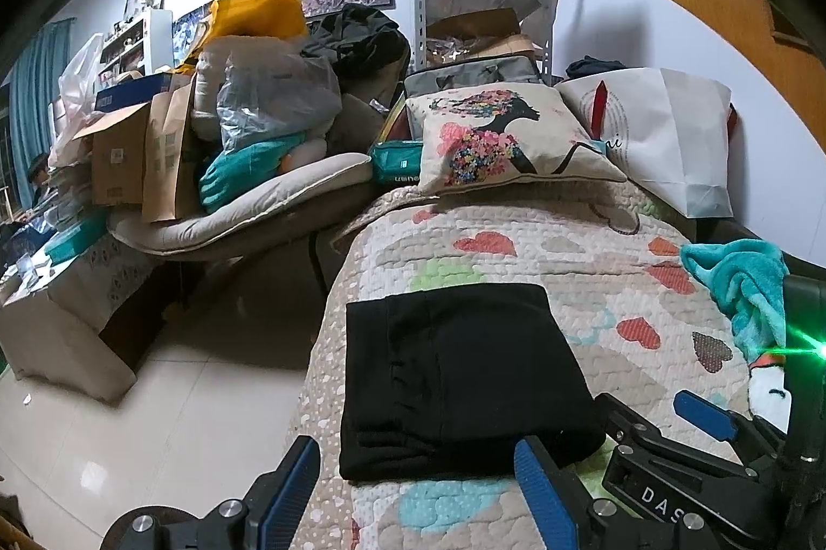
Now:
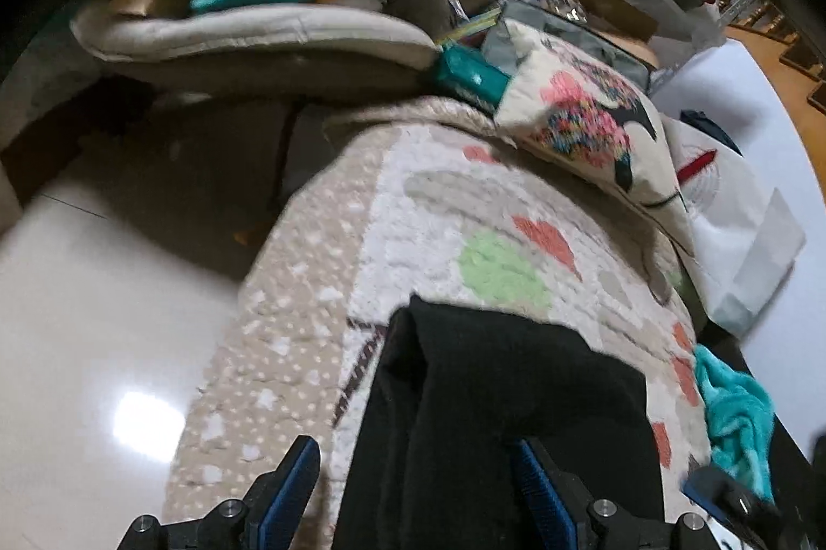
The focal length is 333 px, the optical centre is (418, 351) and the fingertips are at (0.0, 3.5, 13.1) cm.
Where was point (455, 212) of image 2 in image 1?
[409, 260]
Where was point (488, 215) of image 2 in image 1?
[432, 252]
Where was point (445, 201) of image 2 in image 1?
[402, 258]
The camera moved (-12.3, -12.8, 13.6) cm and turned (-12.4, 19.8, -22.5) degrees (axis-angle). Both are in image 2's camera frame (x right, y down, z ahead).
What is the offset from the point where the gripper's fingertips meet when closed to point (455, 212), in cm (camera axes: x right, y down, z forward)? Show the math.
Same point in image 1: (409, 260)
Lens distortion: small
With the camera's turn undone = (409, 260) rotated by (12.4, -19.8, 22.5) degrees = (342, 150)
Shift in x = 342 − 455 = -113 px
Pixels from centre = 342 − 418 = -76 px
Depth = (focal length × move right − pixels from centre × move ahead) / shift = (333 × (-12.3) − (-76) × 13.6) / (-113) = (-4095.9 − (-1033.6)) / (-113) = -3062.3 / (-113) = 27.1 cm
Right of the camera ≈ 3.2 cm
Down from the camera ≈ -12.2 cm
Offset = (right, down, depth) − fingertips = (3.2, -12.2, 27.1) − (0.0, 3.5, 13.1) = (3.2, -15.7, 14.0) cm
Would closing now pinch that exact spot? no
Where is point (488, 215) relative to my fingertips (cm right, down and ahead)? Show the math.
Same point in image 1: (432, 252)
Lens distortion: small
With the camera's turn undone = (432, 252) rotated by (12.4, -19.8, 22.5) degrees = (370, 155)
Shift in x = 370 − 488 = -118 px
Pixels from centre = 370 − 418 = -48 px
Depth = (focal length × move right − pixels from centre × move ahead) / shift = (333 × (-12.3) − (-48) × 13.6) / (-118) = (-4095.9 − (-652.8)) / (-118) = -3443.1 / (-118) = 29.2 cm
Right of the camera ≈ 6.6 cm
Down from the camera ≈ -12.9 cm
Offset = (right, down, depth) − fingertips = (6.6, -12.9, 29.2) − (0.0, 3.5, 13.1) = (6.6, -16.4, 16.1) cm
Would closing now pinch that exact spot? no
